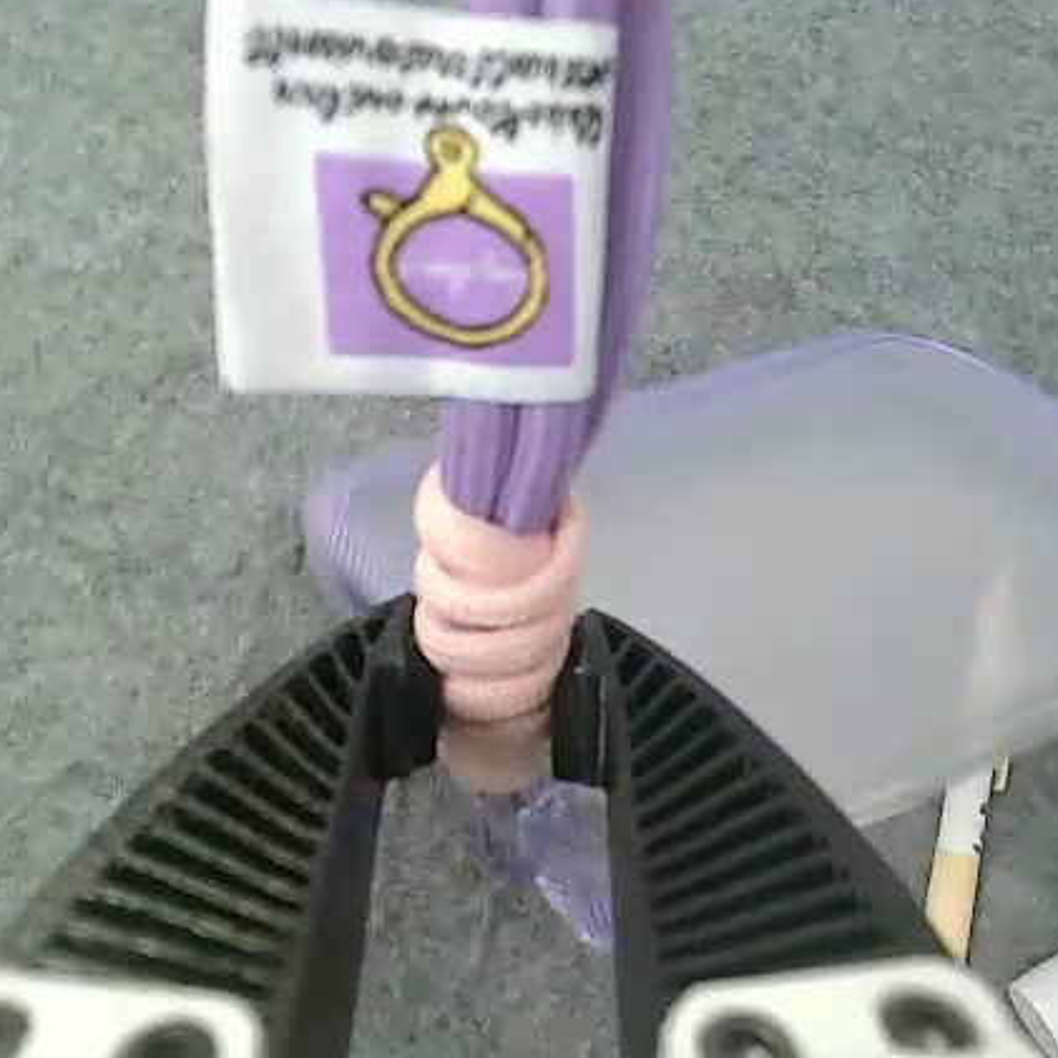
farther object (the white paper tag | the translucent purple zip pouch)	The translucent purple zip pouch
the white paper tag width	3 cm
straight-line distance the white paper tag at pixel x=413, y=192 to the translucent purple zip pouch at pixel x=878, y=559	24 cm
